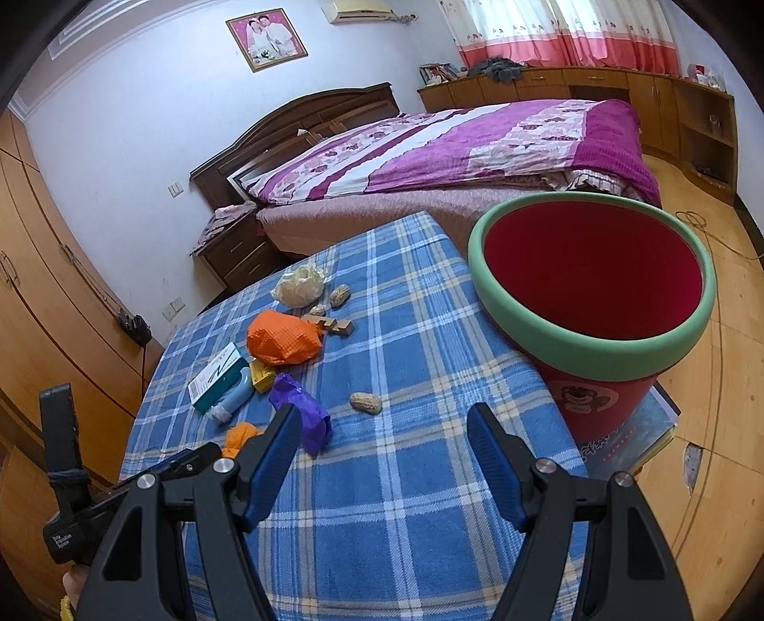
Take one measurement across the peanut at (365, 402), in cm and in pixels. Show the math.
Real size ≈ 2.8 cm
Edge pixels: (349, 397), (382, 407)
Apparent size = √((382 − 349)² + (407 − 397)²) = 34 px
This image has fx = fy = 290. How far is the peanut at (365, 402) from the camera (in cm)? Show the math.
Distance from the camera = focal length × real size ÷ apparent size = 290 × 2.8 ÷ 34 = 23.9 cm
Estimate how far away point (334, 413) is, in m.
0.23
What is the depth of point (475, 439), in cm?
10.6
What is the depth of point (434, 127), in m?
1.41
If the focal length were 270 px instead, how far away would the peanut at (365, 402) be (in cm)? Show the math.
Distance from the camera = focal length × real size ÷ apparent size = 270 × 2.8 ÷ 34 = 22.2 cm
